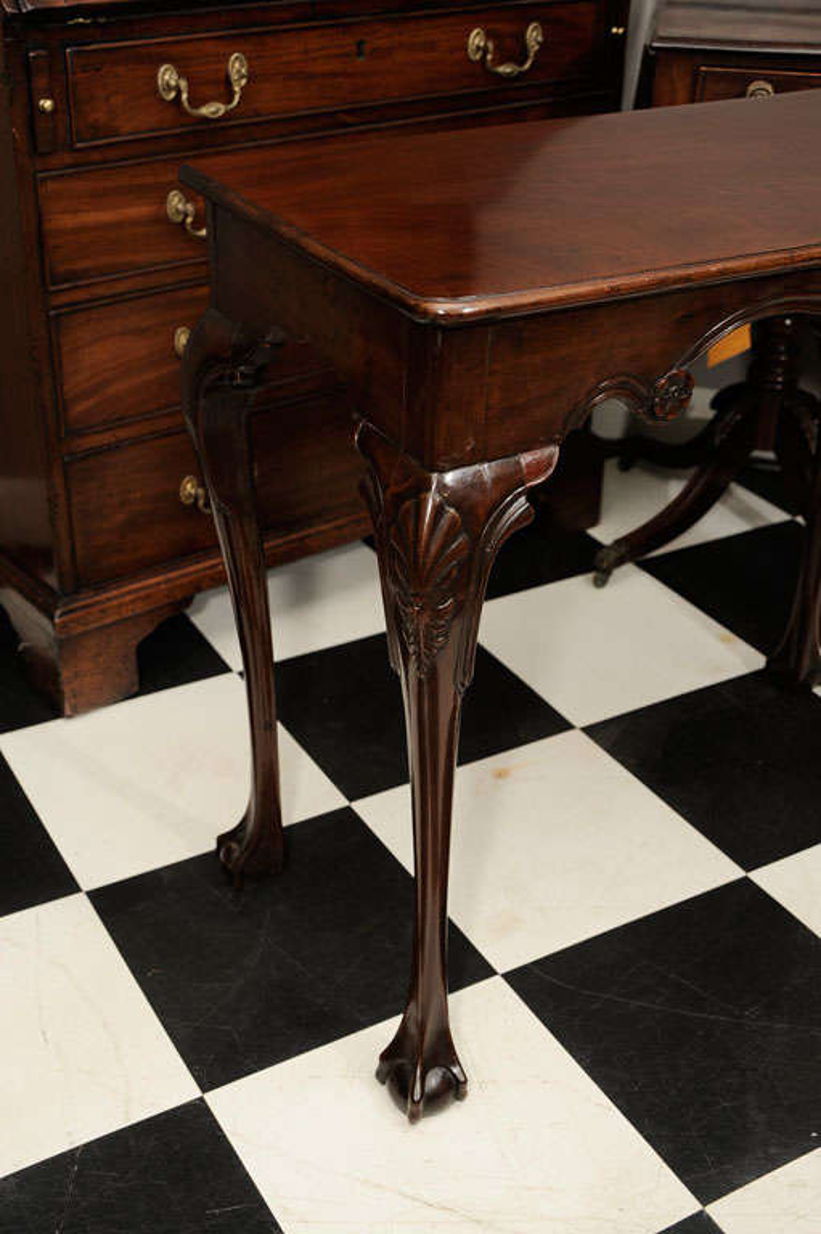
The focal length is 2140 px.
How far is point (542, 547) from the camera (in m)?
2.711
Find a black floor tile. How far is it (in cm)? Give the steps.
Pixel: (273, 948)
Endpoints: (132, 971), (457, 929)
Span in the image = √((457 - 132)² + (971 - 929)²) = 328 px
Real span ≈ 30.6 cm
Depth = focal length · real span / span in the image = 2140 · 30.6 / 328 = 199.6 cm
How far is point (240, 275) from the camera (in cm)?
176.1
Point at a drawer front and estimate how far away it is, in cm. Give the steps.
Pixel: (172, 529)
Endpoints: (73, 526), (355, 452)
Span in the image = √((355 - 73)² + (526 - 452)²) = 292 px
Real span ≈ 31.9 cm
Depth = focal length · real span / span in the image = 2140 · 31.9 / 292 = 233.8 cm
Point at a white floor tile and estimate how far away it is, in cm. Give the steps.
Pixel: (555, 847)
Endpoints: (375, 831), (741, 873)
Span in the image = √((741 - 375)² + (873 - 831)²) = 368 px
Real span ≈ 36.9 cm
Depth = focal length · real span / span in the image = 2140 · 36.9 / 368 = 214.6 cm
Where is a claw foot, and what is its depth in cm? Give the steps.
Pixel: (421, 1072)
Endpoints: (388, 1048), (463, 1099)
Span in the image = √((463 - 388)² + (1099 - 1048)²) = 91 px
Real span ≈ 7.8 cm
Depth = focal length · real span / span in the image = 2140 · 7.8 / 91 = 183.4 cm
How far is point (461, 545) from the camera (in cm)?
160.9
